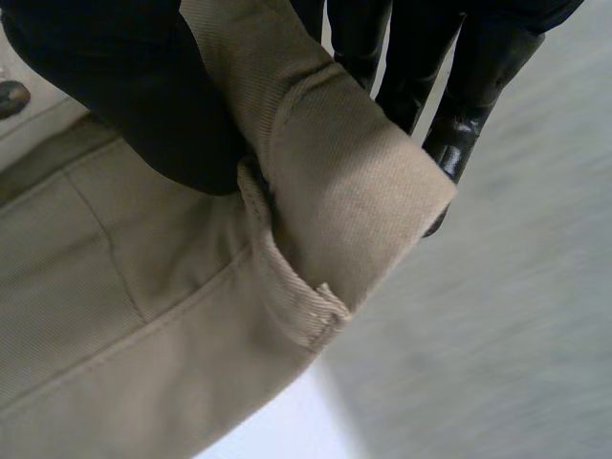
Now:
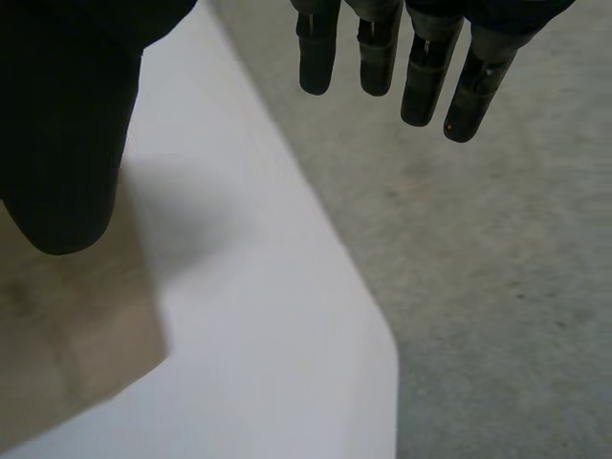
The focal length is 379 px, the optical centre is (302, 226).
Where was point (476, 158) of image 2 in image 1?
[472, 359]
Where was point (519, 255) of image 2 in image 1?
out of view
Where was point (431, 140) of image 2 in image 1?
[429, 337]
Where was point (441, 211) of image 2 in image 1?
[442, 406]
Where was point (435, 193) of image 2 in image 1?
[435, 388]
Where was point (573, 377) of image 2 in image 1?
out of view
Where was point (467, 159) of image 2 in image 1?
[463, 359]
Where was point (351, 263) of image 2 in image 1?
[355, 447]
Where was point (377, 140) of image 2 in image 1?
[380, 331]
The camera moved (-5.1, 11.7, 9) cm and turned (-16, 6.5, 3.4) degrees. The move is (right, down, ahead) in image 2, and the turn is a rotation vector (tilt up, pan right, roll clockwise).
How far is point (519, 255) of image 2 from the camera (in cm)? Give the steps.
Same point in image 1: out of view, so can't triangulate
Depth by eye ≈ 55.5 cm
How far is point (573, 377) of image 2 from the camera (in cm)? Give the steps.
Same point in image 1: out of view, so can't triangulate
Depth by eye ≈ 58.7 cm
